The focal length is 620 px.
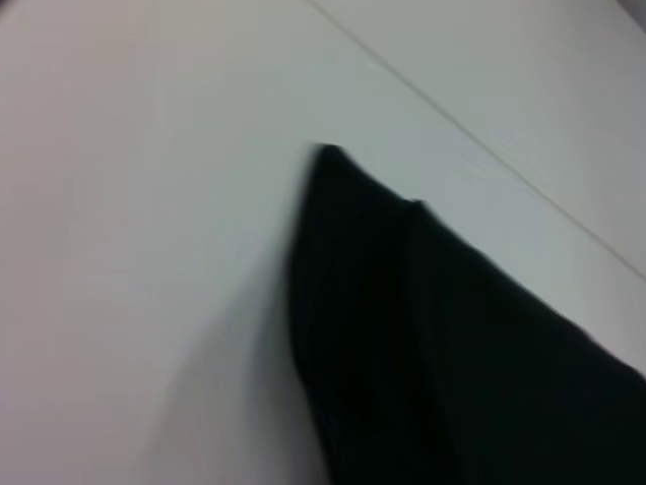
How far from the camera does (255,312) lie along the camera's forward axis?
0.244 metres

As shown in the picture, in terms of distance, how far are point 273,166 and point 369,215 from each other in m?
0.058

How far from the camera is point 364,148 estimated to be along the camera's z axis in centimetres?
34.0

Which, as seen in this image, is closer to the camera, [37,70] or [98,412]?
[98,412]

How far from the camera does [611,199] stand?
1.727 feet

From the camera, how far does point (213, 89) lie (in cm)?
28.6

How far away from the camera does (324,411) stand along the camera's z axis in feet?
0.793

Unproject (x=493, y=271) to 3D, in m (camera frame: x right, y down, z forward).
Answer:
(0.098, 0.017, 0.357)

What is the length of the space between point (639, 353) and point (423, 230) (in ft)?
0.701

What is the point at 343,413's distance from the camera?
0.812ft

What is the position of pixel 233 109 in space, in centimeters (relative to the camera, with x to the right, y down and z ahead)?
(-4.2, -6.2, 28.9)

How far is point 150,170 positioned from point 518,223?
256 millimetres

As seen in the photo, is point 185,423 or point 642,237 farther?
point 642,237

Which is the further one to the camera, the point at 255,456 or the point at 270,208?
the point at 270,208

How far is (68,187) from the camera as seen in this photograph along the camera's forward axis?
0.713 feet

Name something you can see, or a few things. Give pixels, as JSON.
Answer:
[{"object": "black shirt", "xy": [454, 356]}]

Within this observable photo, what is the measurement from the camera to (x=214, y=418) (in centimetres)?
21.2

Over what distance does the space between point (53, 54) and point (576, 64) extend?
1.754 feet
